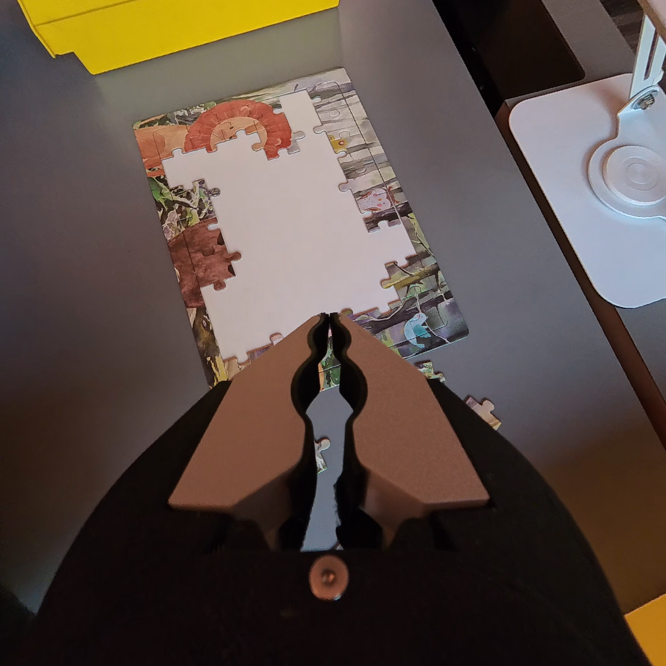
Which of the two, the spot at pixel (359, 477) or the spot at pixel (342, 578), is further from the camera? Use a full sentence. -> Of the spot at pixel (359, 477) and the spot at pixel (342, 578), the one sitting further away is the spot at pixel (359, 477).
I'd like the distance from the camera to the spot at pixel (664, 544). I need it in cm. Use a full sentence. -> The spot at pixel (664, 544) sits 23.9 cm from the camera.
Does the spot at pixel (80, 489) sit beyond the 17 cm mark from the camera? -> yes
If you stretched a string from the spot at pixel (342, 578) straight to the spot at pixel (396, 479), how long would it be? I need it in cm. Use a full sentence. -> A straight line from the spot at pixel (342, 578) to the spot at pixel (396, 479) would be 2.2 cm long.
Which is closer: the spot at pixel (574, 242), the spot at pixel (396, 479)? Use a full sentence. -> Of the two, the spot at pixel (574, 242) and the spot at pixel (396, 479), the one nearest the camera is the spot at pixel (396, 479).
